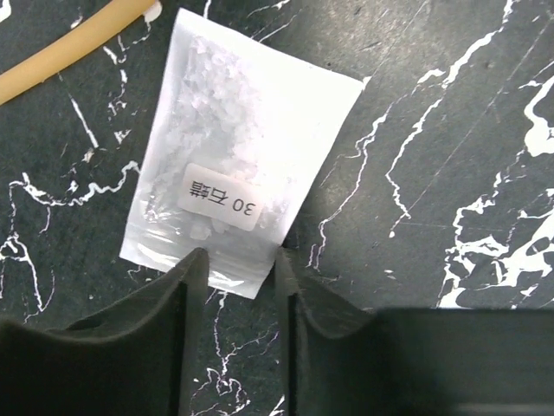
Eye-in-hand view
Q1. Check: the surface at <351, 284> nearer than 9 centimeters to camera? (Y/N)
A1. N

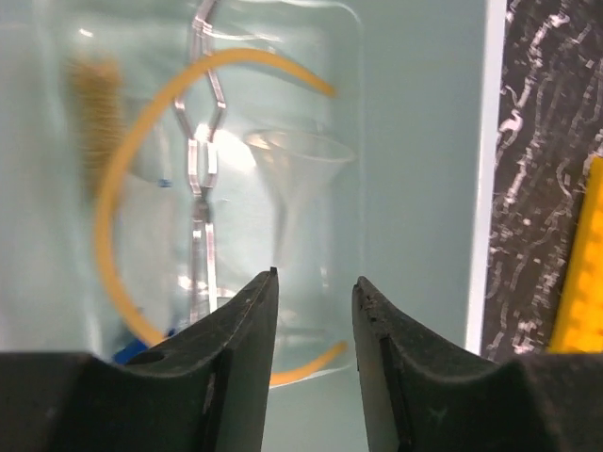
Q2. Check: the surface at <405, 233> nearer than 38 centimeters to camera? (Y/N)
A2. Y

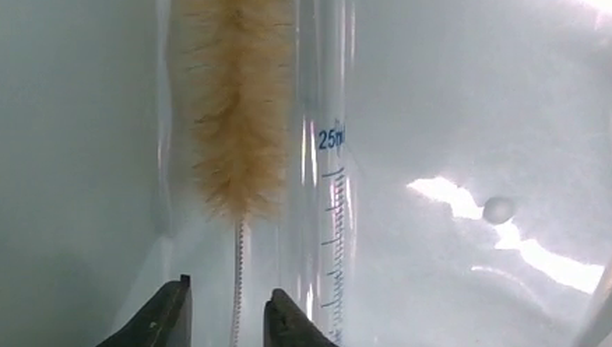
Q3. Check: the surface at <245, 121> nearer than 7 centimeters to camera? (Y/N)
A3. N

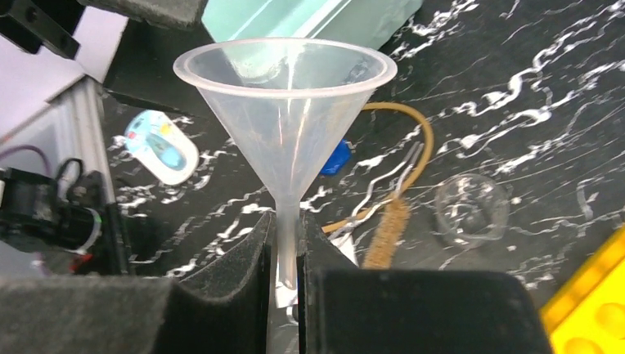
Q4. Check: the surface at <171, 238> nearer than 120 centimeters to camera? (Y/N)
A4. Y

